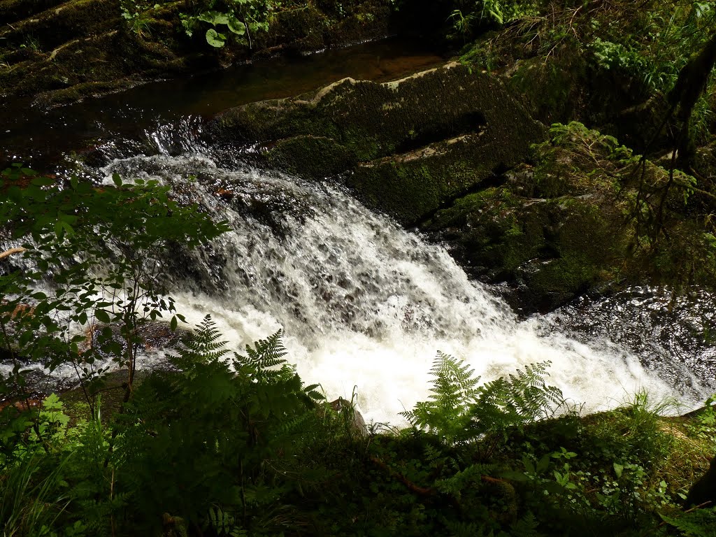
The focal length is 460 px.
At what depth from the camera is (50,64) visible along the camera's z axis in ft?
26.0

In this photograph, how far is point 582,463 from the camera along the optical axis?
114 inches

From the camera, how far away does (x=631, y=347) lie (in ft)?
17.4

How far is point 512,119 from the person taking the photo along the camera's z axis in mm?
6520

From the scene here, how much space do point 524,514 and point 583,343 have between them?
3646 mm

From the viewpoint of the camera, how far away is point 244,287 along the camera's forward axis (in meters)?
5.21

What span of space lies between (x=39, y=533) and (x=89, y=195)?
1395 mm

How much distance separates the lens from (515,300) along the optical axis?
5914 mm

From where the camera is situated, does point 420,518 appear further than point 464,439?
No

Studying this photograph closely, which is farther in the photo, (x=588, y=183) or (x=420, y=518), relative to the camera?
(x=588, y=183)

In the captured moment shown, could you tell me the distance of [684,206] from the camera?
605 centimetres

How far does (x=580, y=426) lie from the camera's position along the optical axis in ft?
10.6

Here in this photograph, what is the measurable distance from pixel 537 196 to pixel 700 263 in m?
2.76

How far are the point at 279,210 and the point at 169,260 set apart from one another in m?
1.38

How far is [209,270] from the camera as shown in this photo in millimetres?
5160

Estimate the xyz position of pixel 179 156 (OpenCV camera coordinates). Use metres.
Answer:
(-2.38, -1.49, 6.18)

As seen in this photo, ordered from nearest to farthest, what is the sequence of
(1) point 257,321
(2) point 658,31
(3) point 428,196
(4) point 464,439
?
(4) point 464,439
(2) point 658,31
(1) point 257,321
(3) point 428,196

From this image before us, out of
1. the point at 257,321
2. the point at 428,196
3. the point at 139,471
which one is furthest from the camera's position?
the point at 428,196

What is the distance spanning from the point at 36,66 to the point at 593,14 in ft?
28.2

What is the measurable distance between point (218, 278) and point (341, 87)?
10.2ft

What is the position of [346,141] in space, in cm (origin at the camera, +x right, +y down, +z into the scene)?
(-16, -171, 625)

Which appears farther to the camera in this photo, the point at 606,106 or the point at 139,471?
the point at 606,106

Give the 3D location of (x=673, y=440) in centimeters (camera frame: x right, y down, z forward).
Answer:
(220, 120, 323)
